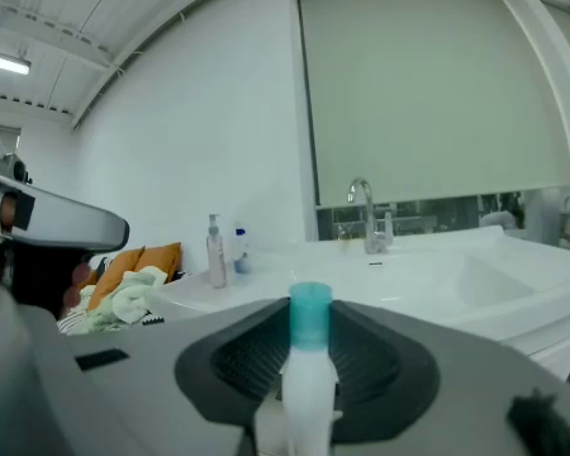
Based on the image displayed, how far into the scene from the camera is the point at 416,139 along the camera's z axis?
0.68 metres

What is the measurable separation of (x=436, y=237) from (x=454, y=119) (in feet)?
1.95

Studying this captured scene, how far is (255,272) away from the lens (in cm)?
60.5

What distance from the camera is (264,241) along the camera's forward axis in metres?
0.83

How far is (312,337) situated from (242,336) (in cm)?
5.0

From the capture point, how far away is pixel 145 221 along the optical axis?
1197 millimetres

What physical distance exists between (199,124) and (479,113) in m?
1.47

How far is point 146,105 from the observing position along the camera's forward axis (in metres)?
1.18

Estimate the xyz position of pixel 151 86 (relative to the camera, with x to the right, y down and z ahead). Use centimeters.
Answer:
(-112.5, -108.0, 115.9)

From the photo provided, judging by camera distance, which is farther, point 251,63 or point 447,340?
point 251,63

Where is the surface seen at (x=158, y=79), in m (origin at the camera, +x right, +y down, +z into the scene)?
(-1.034, -1.109, 1.117)

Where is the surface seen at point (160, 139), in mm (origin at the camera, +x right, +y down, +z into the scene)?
(-843, -552, 1092)

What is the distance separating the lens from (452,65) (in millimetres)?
528

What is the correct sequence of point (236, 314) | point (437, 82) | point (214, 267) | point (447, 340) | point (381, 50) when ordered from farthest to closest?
point (381, 50)
point (437, 82)
point (214, 267)
point (236, 314)
point (447, 340)

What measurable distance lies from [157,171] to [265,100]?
836 millimetres

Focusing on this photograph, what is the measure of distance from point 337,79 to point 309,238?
0.82m

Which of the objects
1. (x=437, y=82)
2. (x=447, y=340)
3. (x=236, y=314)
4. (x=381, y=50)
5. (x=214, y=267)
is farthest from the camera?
(x=381, y=50)

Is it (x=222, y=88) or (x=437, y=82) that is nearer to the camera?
(x=437, y=82)

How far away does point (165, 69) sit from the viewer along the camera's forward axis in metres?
1.09

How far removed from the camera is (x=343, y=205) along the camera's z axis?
33.21 inches

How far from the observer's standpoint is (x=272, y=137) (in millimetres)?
773

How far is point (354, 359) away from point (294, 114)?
84.5cm
